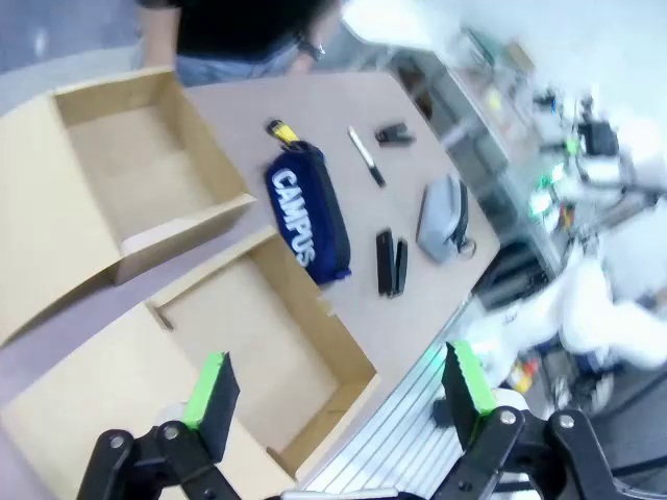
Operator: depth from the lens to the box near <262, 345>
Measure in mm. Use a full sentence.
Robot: The range from the camera to the box near <262, 345> is 473 millimetres.
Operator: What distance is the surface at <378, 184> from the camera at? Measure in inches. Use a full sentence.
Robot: Seen from the camera, the surface at <378, 184> lies at a depth of 29.3 inches.
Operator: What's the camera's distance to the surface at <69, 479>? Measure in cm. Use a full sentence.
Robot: The surface at <69, 479> lies at roughly 23.5 centimetres from the camera.
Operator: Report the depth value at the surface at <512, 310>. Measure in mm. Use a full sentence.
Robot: The range from the camera to the surface at <512, 310> is 859 millimetres.
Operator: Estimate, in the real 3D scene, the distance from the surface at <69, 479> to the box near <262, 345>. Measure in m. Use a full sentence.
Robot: Measured point to point, the surface at <69, 479> and the box near <262, 345> are 0.292 metres apart.
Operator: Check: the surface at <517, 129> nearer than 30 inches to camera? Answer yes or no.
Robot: no
